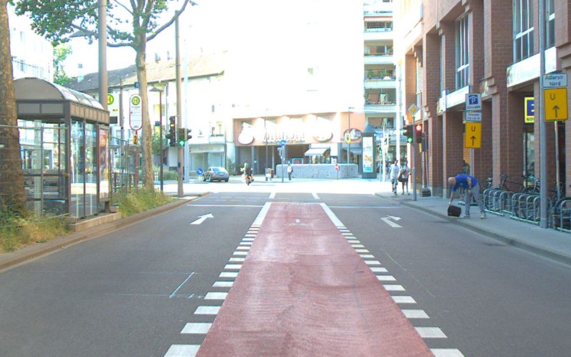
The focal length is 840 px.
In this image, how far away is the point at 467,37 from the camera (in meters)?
36.6

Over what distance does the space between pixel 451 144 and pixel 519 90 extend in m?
10.2

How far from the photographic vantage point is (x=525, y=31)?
84.0 feet

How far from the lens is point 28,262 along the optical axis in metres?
13.0

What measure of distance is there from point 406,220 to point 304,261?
1124cm

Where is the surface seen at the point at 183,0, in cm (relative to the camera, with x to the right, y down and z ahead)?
(-426, -709, 3495)

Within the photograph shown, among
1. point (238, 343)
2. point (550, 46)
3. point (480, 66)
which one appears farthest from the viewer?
point (480, 66)

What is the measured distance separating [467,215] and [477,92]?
29.9 ft

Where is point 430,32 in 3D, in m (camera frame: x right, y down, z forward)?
(6.94, -6.63, 39.70)

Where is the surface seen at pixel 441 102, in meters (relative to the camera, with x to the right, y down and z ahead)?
(6.93, -3.23, 36.89)

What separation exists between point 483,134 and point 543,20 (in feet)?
24.3

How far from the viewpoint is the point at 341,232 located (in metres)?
19.6

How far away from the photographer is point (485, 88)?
29874 mm

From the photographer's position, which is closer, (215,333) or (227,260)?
(215,333)

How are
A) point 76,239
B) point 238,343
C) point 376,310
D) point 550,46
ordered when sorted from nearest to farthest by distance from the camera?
1. point 238,343
2. point 376,310
3. point 76,239
4. point 550,46

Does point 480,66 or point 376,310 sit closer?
point 376,310

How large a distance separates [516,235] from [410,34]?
2867cm

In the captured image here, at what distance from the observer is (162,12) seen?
3455cm

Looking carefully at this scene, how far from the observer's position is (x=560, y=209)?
1909 centimetres

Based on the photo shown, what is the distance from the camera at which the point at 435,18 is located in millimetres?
37289

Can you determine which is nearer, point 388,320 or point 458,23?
point 388,320

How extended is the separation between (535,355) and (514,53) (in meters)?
21.4

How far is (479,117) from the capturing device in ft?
98.0
